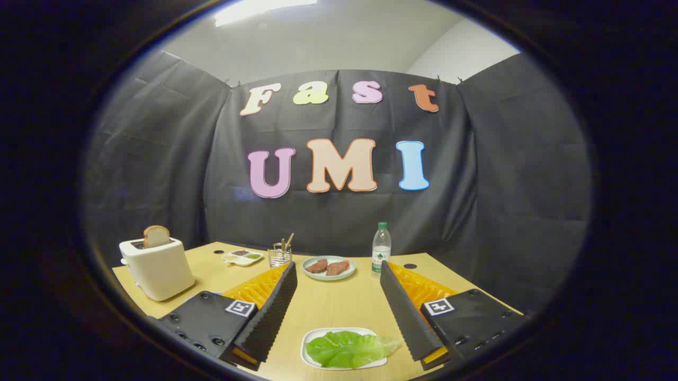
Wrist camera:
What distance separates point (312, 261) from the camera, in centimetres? around 67.7cm
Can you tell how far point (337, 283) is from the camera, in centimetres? around 51.2cm
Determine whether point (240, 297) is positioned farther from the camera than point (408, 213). no
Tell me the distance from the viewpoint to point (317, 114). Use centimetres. around 95.0cm
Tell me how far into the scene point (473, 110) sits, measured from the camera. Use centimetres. around 78.7cm
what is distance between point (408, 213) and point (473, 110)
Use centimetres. around 97.0cm
